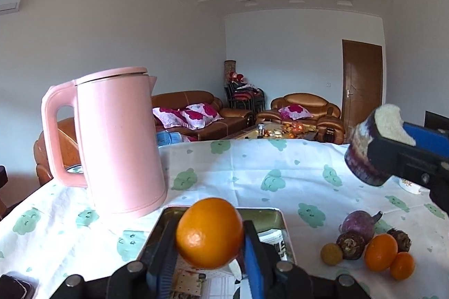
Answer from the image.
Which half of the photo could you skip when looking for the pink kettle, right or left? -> right
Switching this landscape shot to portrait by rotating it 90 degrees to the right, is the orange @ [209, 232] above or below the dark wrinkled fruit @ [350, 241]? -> above
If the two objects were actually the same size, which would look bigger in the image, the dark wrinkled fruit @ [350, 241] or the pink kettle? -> the dark wrinkled fruit
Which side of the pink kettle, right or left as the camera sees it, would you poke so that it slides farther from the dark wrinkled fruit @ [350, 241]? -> right
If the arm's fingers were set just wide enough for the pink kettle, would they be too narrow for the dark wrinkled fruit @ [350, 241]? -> no
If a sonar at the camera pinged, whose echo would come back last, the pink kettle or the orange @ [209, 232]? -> the pink kettle
